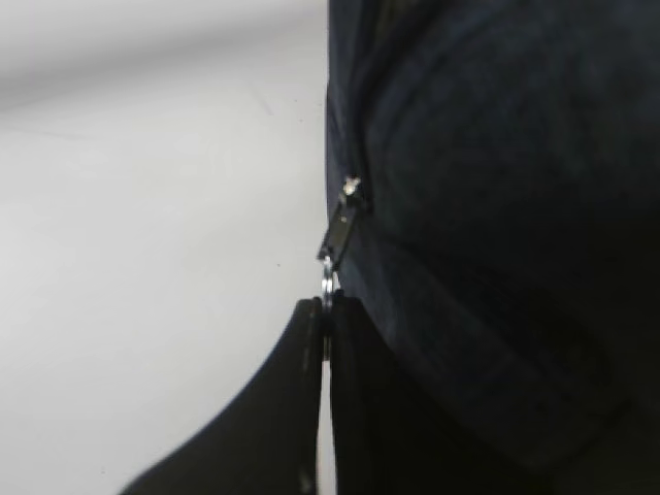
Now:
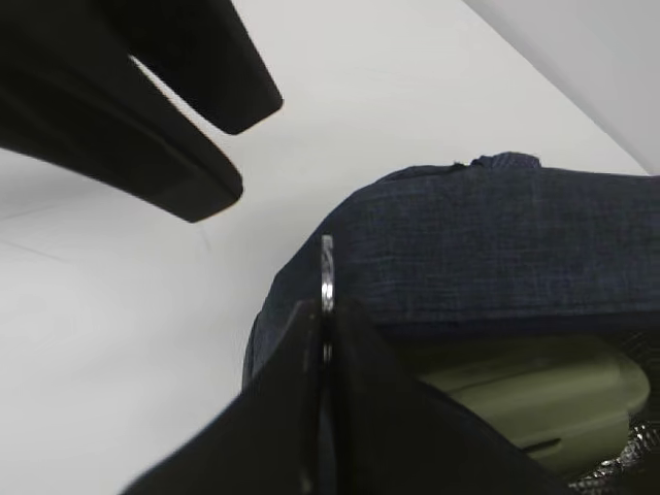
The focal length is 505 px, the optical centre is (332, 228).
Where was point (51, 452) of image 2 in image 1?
[66, 350]
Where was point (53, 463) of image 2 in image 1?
[69, 364]
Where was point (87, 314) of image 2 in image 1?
[114, 190]
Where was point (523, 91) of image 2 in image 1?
out of view
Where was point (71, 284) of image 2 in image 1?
[94, 162]
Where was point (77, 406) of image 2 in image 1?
[104, 293]
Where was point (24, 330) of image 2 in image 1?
[34, 214]
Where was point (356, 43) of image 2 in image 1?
out of view
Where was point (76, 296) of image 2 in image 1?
[101, 174]
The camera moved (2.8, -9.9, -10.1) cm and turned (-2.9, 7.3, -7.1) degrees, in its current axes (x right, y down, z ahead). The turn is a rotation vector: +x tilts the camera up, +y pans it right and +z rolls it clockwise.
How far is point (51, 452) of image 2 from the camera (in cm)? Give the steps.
Same point in image 1: (66, 350)
Lens distortion: small
Without the rotation = (66, 350) rotated by (2.9, -7.3, 7.1) degrees = (-32, 292)
Shift in y = 292 − 452 = -160 px
Pixels from centre = 292 − 228 = 64 px
Depth = (focal length × move down − pixels from centre × move ahead) / shift = (505 × (-9.9) − 64 × (-10.1)) / (-160) = (-4999.5 − (-646.4)) / (-160) = -4353.1 / (-160) = 27.2 cm
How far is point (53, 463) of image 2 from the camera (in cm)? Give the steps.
Same point in image 1: (69, 364)
Lens distortion: small
Without the rotation = (69, 364) rotated by (2.9, -7.3, 7.1) degrees = (-30, 307)
Shift in y = 307 − 463 = -156 px
Pixels from centre = 307 − 228 = 79 px
Depth = (focal length × move down − pixels from centre × move ahead) / shift = (505 × (-9.9) − 79 × (-10.1)) / (-156) = (-4999.5 − (-797.9)) / (-156) = -4201.6 / (-156) = 26.9 cm
